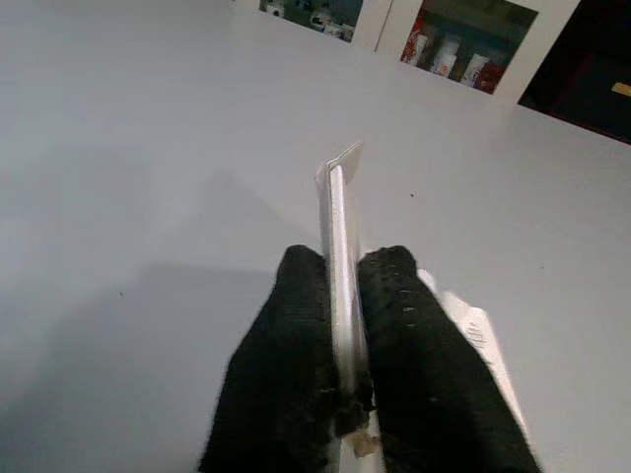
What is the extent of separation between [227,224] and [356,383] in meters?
0.143

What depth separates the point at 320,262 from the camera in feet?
0.263

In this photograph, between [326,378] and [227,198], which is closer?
[326,378]

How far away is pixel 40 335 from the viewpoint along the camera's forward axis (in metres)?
0.128

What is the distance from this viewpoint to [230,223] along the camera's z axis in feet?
0.656

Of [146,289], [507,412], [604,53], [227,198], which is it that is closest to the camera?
[507,412]

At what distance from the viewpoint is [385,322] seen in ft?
0.219

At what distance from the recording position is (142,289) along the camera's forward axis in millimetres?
154

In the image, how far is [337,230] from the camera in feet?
0.284

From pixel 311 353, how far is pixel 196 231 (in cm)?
14.1

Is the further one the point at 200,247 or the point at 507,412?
the point at 200,247

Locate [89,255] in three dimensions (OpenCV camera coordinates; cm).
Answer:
(-9.2, 1.0, 16.0)

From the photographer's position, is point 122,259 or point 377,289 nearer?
point 377,289

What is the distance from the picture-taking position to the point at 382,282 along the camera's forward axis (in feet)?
0.238

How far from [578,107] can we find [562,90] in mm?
54

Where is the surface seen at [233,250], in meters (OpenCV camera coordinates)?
(-0.039, 0.009, 0.186)

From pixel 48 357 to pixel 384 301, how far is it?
111 mm

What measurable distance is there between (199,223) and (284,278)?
0.131 metres

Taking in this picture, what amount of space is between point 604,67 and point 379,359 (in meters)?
1.038

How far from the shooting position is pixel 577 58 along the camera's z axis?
844 mm

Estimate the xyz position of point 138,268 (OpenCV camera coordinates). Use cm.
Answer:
(-7.2, 1.5, 16.2)

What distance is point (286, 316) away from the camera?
65mm

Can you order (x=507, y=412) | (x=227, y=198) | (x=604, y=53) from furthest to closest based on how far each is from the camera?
1. (x=604, y=53)
2. (x=227, y=198)
3. (x=507, y=412)
